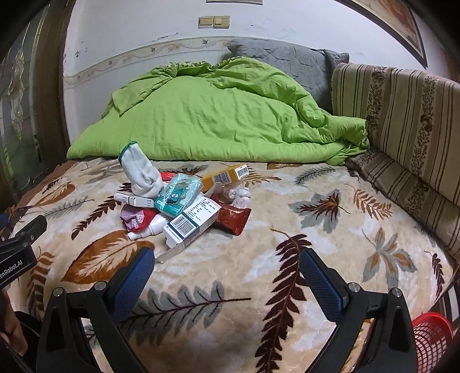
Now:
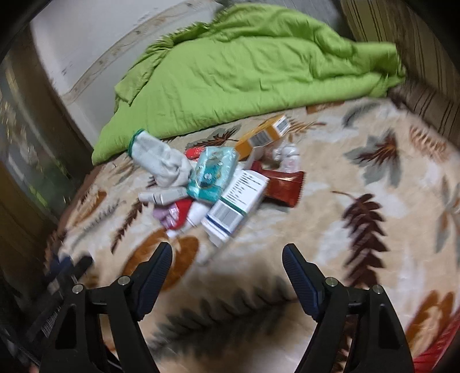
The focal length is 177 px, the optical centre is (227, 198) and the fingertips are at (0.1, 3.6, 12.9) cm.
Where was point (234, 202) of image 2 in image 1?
[192, 218]
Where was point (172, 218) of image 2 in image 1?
[137, 222]
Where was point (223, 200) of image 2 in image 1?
[184, 214]
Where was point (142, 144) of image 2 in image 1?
[132, 153]
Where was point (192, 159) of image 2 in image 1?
[164, 180]
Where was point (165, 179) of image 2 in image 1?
[141, 188]
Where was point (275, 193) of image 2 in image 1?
[224, 220]
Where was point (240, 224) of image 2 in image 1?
[193, 236]
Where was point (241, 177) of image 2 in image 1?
[201, 201]
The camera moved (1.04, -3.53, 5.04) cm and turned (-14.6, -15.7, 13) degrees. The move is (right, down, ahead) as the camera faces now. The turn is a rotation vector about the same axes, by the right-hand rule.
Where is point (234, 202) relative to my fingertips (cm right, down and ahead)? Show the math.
In image 1: (192, 218)
Lens distortion: small
Corrected for the turn = (192, 218) rotated by (14.6, 15.7, -13) degrees = (241, 175)
Parallax in y = 175 - 202 = -27 px
Pixels from centre = 175 - 198 = -23 px
Depth = (focal length * move down - pixels from centre * move ahead) / parallax = (177 * (-3.53) - (-23) * 5.04) / (-27) = (-624.81 - (-115.92)) / (-27) = -508.89 / (-27) = 18.8 cm
Right of the camera = (x - centre x) * depth / focal length = (234 - 227) * 18.8 / 177 = 0.7 cm
Down from the camera = (y - centre y) * depth / focal length = (202 - 198) * 18.8 / 177 = 0.4 cm
From the fingertips = (right, down, depth) - fingertips = (0.7, 0.4, 18.8) - (0.1, 3.6, 12.9) = (0.6, -3.2, 5.9) cm
Is that point where the fingertips would close? no
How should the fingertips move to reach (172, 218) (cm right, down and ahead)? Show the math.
In image 1: (137, 222)
Lens distortion: too large to triangulate
Depth ~ 23.3 cm
Right of the camera ~ -7.5 cm
Down from the camera ~ 2.8 cm
From the fingertips = (right, down, depth) - fingertips = (-7.5, 2.8, 23.3) - (0.1, 3.6, 12.9) = (-7.6, -0.8, 10.4) cm
Is that point where the fingertips would close? no
